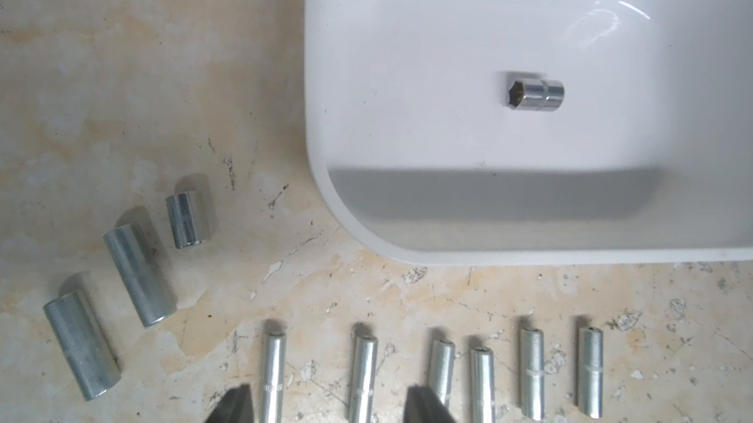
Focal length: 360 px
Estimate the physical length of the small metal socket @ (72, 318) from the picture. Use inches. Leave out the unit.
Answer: 1.8
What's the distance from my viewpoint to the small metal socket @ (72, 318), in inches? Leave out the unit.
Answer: 6.8
